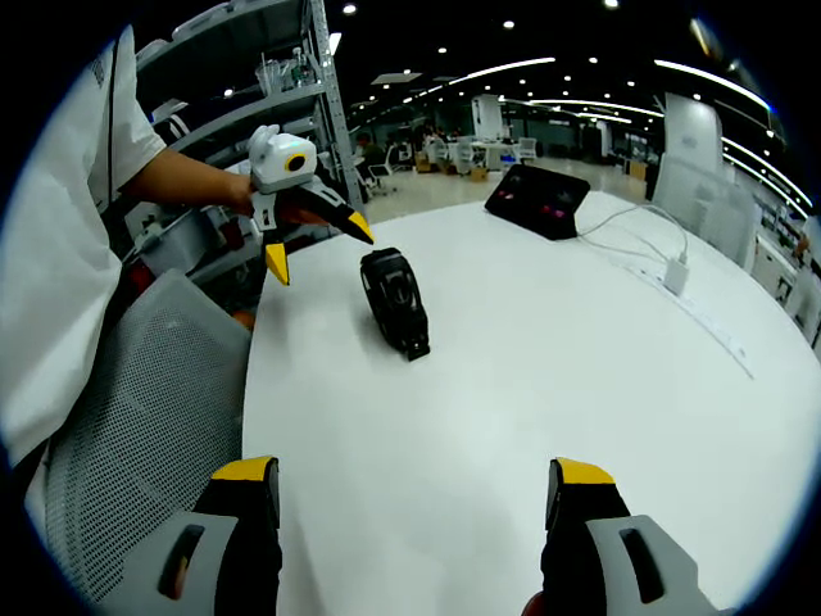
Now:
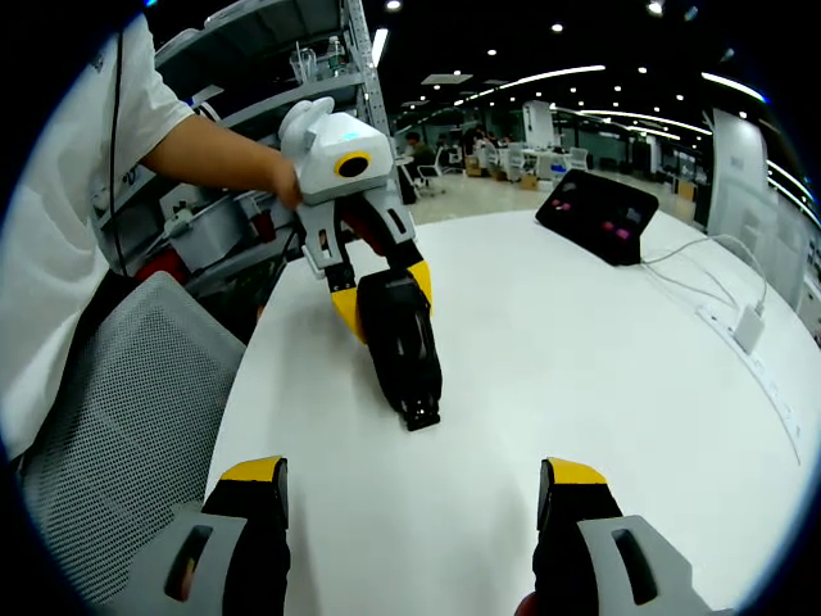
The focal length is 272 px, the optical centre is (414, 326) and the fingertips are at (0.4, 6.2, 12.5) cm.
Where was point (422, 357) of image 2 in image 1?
[413, 307]
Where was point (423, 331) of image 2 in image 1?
[413, 288]
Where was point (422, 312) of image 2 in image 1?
[410, 276]
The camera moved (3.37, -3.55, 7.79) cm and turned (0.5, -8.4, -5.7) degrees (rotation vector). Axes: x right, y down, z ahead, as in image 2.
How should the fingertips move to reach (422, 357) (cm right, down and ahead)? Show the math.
Match in image 1: (413, 307)
Lens distortion: small
Without the rotation = (413, 307) rotated by (-0.5, 8.4, 5.7) degrees = (455, 311)
Parallax in y = 311 - 357 = -46 px
Pixels from centre = 311 - 326 = -15 px
Depth = (focal length * move down - pixels from centre * move ahead) / parallax = (272 * (-3.55) - (-15) * 7.79) / (-46) = (-965.6 - (-116.85)) / (-46) = -848.75 / (-46) = 18.5 cm
Right of the camera = (x - centre x) * depth / focal length = (422 - 414) * 18.5 / 272 = 0.5 cm
Down from the camera = (y - centre y) * depth / focal length = (357 - 326) * 18.5 / 272 = 2.1 cm
Offset = (right, down, depth) - fingertips = (0.5, 2.1, 18.5) - (0.4, 6.2, 12.5) = (0.1, -4.1, 6.0) cm
Would the fingertips close on that exact spot? no
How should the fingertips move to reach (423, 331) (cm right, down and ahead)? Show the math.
Match in image 1: (413, 288)
Lens distortion: small
Without the rotation = (413, 288) rotated by (-0.5, 8.4, 5.7) degrees = (457, 292)
Parallax in y = 292 - 331 = -39 px
Pixels from centre = 292 - 326 = -34 px
Depth = (focal length * move down - pixels from centre * move ahead) / parallax = (272 * (-3.55) - (-34) * 7.79) / (-39) = (-965.6 - (-264.86)) / (-39) = -700.74 / (-39) = 18.0 cm
Right of the camera = (x - centre x) * depth / focal length = (423 - 414) * 18.0 / 272 = 0.6 cm
Down from the camera = (y - centre y) * depth / focal length = (331 - 326) * 18.0 / 272 = 0.3 cm
Offset = (right, down, depth) - fingertips = (0.6, 0.3, 18.0) - (0.4, 6.2, 12.5) = (0.2, -5.9, 5.5) cm
Would the fingertips close on that exact spot? no
